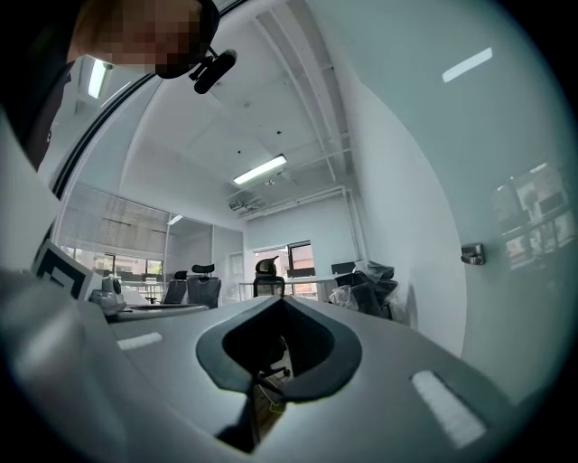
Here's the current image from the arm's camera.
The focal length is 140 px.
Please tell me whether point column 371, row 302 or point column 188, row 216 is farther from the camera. It would be point column 188, row 216.
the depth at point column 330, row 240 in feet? Maybe 12.0 ft.
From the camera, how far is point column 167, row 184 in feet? Its depth is about 8.6 ft.
